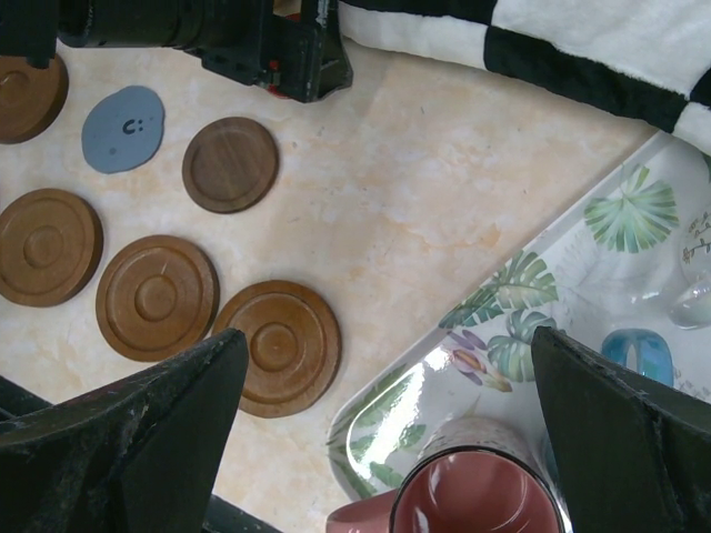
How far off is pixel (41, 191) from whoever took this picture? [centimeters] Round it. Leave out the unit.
47
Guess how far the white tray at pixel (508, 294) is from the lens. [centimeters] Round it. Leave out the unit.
36
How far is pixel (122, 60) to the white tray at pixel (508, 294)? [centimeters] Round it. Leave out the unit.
43
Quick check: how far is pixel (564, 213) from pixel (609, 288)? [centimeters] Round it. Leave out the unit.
7
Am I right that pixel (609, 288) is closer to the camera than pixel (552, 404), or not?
Nope.
